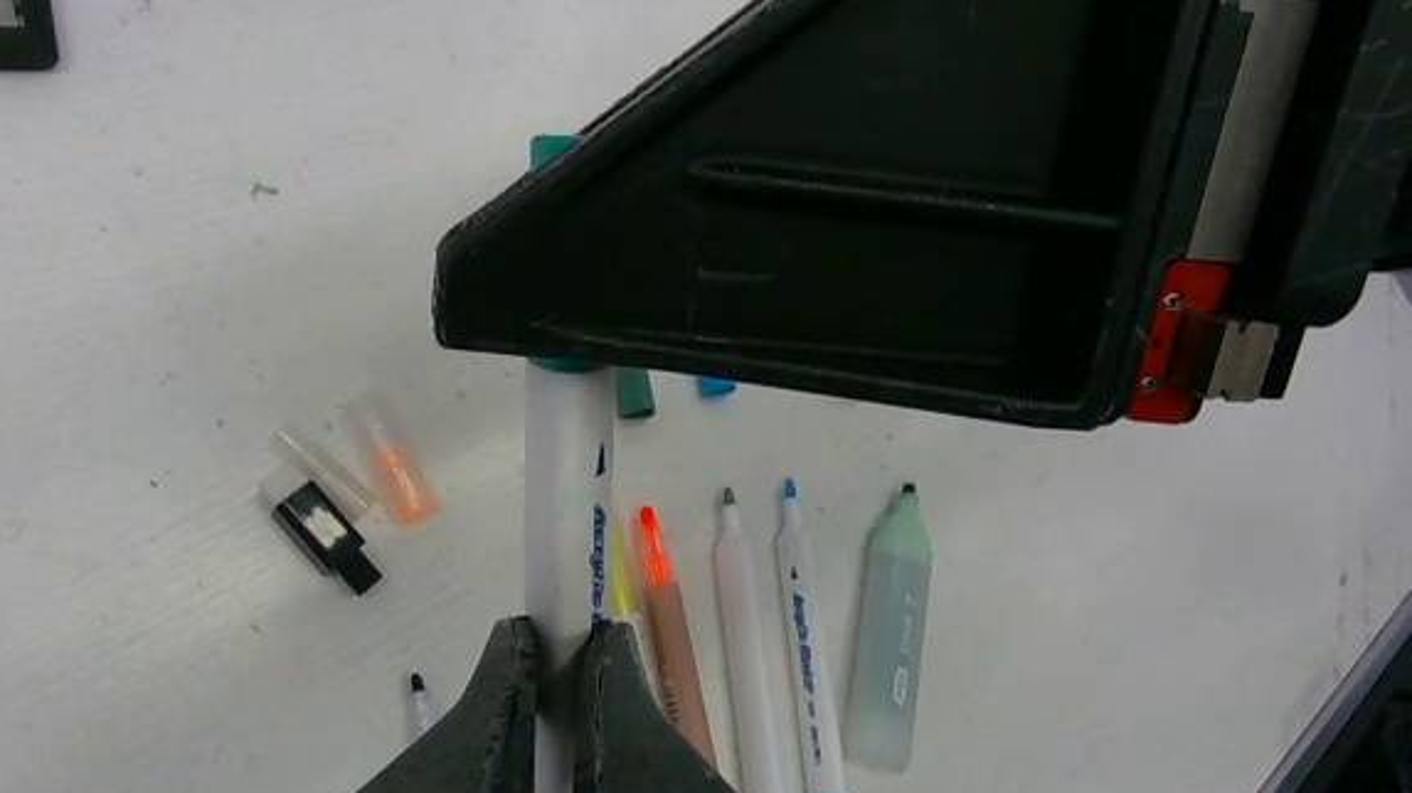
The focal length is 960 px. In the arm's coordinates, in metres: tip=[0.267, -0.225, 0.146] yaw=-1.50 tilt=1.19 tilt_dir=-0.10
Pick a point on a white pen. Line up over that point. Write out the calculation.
White pen: pixel (563, 493)
Going straight down, the gripper lands at: (417, 702)
Offset right in the image ≈ -0.010 m, ignoring height (the point only appears right of the landing spot because of the viewpoint)
Offset up in the image ≈ 0.017 m
Image right, in the arm's axes = (cos(yaw), sin(yaw)) = (cos(-1.50), sin(-1.50)) = (0.071, -0.997)
Image up, in the arm's axes = (-sin(yaw), cos(yaw)) = (0.997, 0.071)
Move = offset right × image right + offset up × image up = -0.010 × (0.071, -0.997) + 0.017 × (0.997, 0.071) = (0.016, 0.011) m
New position = tip + move = (0.267, -0.225) + (0.016, 0.011) = (0.283, -0.214) m
Distance to move = √(0.016² + 0.011²) = 0.019 m
Already lined up (within 0.02 m)? 0.019 < 0.02, so yes
